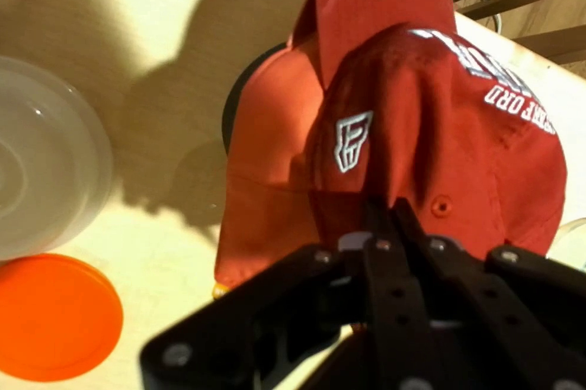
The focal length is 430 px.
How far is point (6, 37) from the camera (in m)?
0.410
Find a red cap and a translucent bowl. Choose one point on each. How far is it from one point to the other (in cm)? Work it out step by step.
Red cap: at (443, 135), depth ≈ 16.5 cm
Translucent bowl: at (5, 160), depth ≈ 39.4 cm
Difference across the image ≈ 32.4 cm
Depth difference = 39.4 - 16.5 = 22.9 cm
Straight-line distance = √(difference across the image² + depth difference²) = √(32.4² + 22.9²) = 39.7 cm
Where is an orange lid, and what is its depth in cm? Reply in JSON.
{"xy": [44, 318], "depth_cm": 48.4}
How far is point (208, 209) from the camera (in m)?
0.495
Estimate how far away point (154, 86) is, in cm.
44.6
